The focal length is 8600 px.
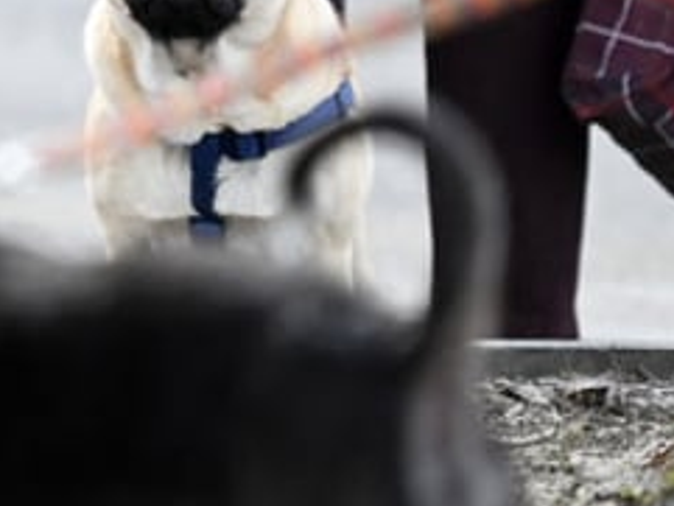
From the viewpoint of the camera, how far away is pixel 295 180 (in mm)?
8235

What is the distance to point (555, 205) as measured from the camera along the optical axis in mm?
15593

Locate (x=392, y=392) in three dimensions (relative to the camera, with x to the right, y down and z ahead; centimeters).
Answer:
(5, 12, 756)

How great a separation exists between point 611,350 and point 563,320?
537 millimetres

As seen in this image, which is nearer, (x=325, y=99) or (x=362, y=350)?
(x=362, y=350)

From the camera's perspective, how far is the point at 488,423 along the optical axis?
1436cm

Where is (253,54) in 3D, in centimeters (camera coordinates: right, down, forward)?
(-15, -36, 1551)

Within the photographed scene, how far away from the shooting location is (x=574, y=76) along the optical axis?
49.3ft

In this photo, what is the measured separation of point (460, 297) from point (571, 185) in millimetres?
8005

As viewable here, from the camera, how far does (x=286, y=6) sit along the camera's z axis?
15.5 m

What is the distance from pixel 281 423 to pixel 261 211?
7507 mm

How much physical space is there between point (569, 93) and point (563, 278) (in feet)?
2.68

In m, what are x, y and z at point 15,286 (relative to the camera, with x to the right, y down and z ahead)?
(-0.30, 0.03, 7.99)

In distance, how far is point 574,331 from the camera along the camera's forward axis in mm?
15882

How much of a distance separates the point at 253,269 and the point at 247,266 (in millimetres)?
39

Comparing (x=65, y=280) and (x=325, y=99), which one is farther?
(x=325, y=99)

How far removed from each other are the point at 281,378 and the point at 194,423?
0.37ft

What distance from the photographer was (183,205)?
15115 mm

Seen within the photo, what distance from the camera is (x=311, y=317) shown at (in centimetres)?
766

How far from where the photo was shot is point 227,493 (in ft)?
25.1
